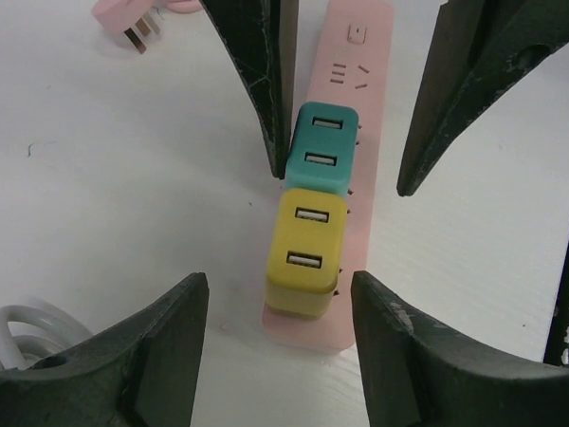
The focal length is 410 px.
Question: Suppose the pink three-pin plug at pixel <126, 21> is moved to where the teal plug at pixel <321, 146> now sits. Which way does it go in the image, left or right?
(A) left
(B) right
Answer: B

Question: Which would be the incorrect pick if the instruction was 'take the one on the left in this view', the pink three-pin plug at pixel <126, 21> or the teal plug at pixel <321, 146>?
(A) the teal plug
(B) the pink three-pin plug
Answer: A

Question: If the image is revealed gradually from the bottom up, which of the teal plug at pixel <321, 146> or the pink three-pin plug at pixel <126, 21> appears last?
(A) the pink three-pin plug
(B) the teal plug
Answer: A

